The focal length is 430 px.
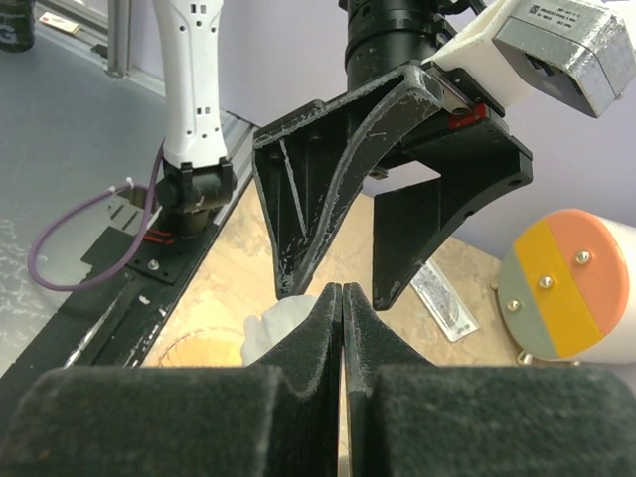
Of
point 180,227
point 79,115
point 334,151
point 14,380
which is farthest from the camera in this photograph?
point 79,115

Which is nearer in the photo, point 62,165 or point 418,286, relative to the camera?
point 62,165

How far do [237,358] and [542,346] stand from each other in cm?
50.3

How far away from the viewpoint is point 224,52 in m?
0.769

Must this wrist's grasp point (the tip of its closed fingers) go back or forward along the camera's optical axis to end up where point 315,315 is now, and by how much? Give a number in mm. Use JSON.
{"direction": "back", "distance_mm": 40}

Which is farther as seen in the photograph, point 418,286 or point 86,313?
point 418,286

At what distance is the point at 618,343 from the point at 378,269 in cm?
52.7

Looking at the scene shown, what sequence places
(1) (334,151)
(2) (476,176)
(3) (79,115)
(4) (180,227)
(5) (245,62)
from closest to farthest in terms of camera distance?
(1) (334,151)
(2) (476,176)
(4) (180,227)
(3) (79,115)
(5) (245,62)

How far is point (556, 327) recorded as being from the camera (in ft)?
2.103

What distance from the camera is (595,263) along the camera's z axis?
59.7 cm

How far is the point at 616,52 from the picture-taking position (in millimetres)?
147

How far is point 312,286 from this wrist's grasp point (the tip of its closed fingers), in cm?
53.1

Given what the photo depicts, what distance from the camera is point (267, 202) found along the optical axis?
0.223m

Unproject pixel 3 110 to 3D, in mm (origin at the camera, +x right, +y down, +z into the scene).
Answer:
(-465, -189, 670)

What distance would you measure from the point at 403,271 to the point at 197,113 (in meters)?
0.352

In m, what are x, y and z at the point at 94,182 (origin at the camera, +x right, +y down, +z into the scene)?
(-0.323, -0.081, 0.649)

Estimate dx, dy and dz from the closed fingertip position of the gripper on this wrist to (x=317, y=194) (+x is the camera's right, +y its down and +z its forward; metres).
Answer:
(-0.008, -0.038, 0.053)

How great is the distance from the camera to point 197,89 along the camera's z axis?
491 millimetres

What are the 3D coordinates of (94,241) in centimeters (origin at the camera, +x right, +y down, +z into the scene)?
(-29.5, 0.5, 59.2)

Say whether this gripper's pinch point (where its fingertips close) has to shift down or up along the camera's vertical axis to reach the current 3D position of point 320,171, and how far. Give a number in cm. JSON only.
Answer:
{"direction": "up", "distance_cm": 4.9}

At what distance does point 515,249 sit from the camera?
748mm

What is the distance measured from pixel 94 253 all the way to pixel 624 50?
59.7 centimetres

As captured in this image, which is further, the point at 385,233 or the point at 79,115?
the point at 79,115

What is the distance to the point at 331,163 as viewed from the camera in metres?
0.199

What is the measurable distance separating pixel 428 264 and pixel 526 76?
2.083 feet

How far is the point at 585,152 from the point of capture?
2.319ft

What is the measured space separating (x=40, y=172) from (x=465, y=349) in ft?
2.284
